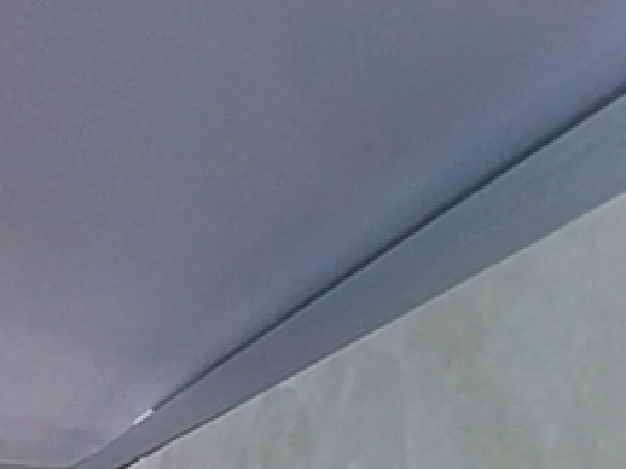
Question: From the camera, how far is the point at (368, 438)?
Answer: 16.1 cm

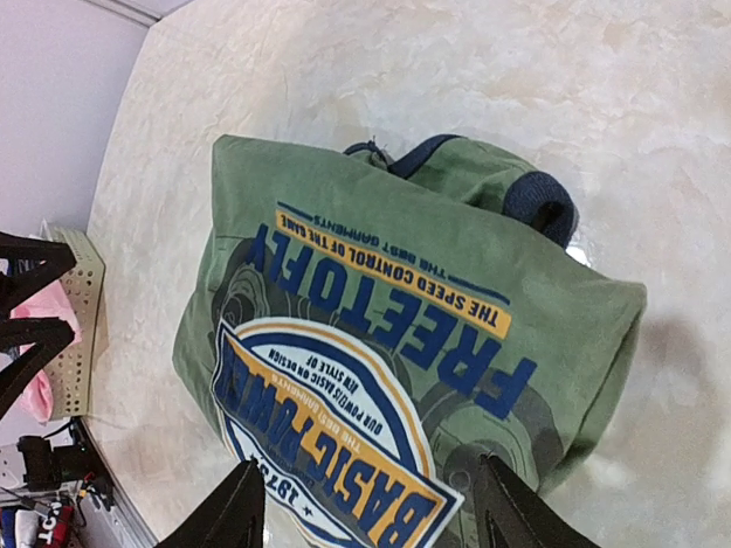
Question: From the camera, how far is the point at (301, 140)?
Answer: 27.5 cm

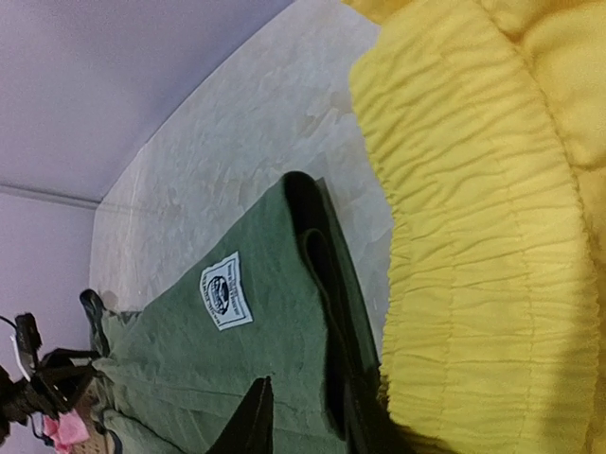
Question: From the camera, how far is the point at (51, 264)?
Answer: 65.7 cm

